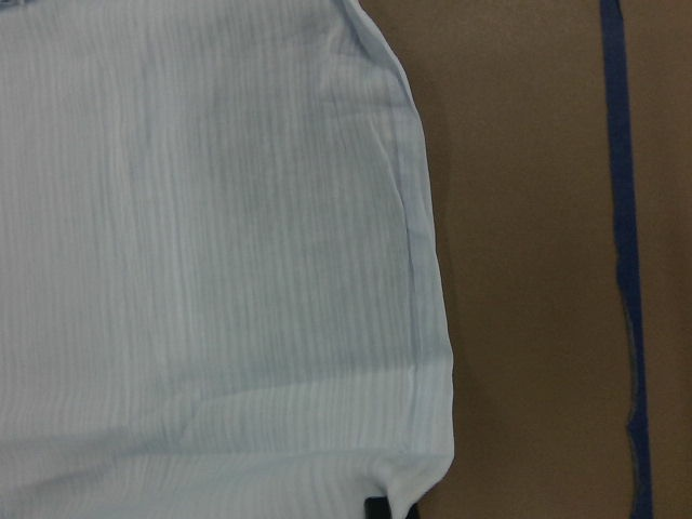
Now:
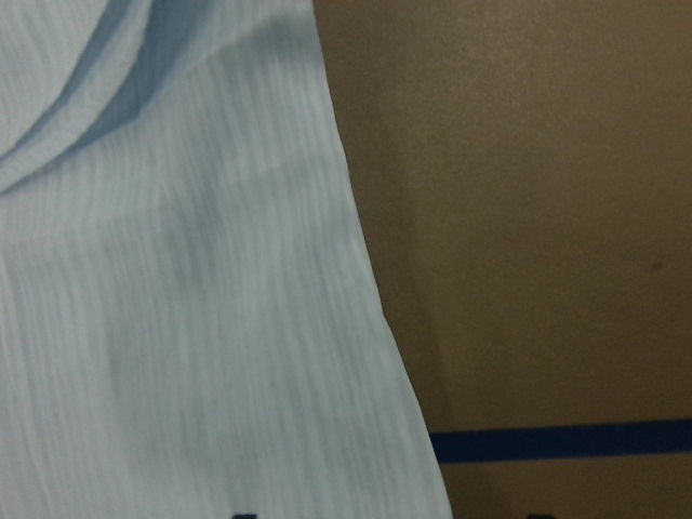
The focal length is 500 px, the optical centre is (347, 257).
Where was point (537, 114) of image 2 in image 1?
out of view
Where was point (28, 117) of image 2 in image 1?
out of view
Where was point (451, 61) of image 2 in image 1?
out of view
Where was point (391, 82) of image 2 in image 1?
out of view
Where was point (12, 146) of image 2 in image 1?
out of view
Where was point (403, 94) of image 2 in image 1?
out of view
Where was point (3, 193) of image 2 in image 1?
out of view
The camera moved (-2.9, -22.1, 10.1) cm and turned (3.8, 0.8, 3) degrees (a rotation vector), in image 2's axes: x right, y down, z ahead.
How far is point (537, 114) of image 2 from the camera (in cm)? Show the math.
In image 1: out of view, so can't triangulate
Depth by eye: about 16.8 cm
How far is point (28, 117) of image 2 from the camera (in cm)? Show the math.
In image 1: out of view, so can't triangulate
Depth by eye: about 19.8 cm
